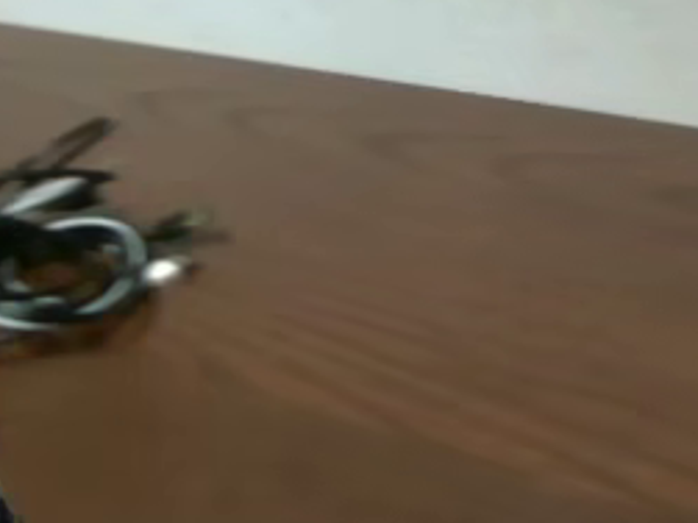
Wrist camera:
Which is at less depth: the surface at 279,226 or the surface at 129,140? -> the surface at 279,226
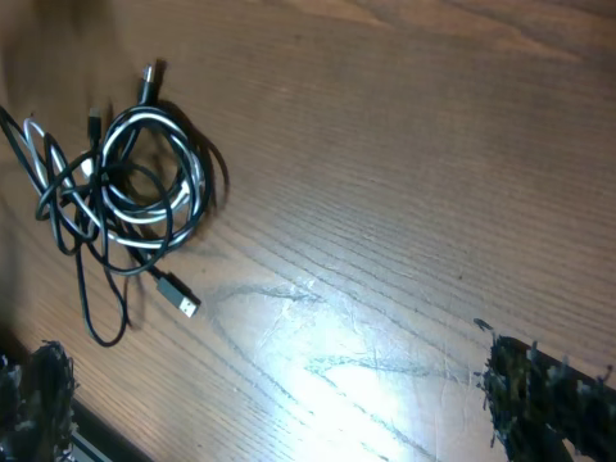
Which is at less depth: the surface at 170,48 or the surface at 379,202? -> the surface at 379,202
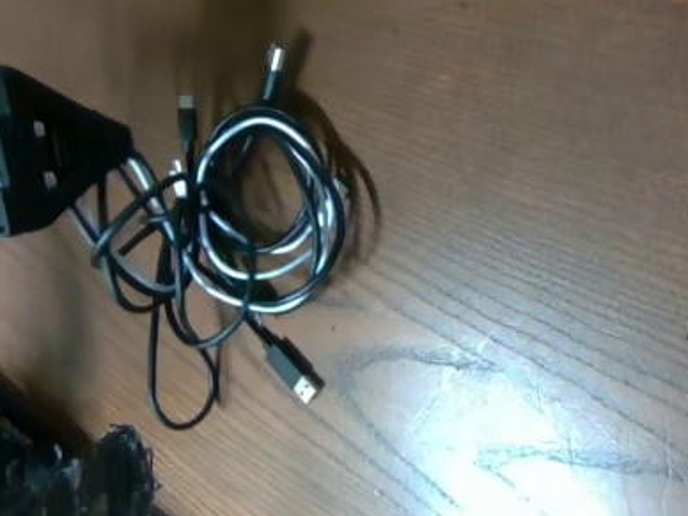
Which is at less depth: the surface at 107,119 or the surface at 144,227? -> the surface at 107,119
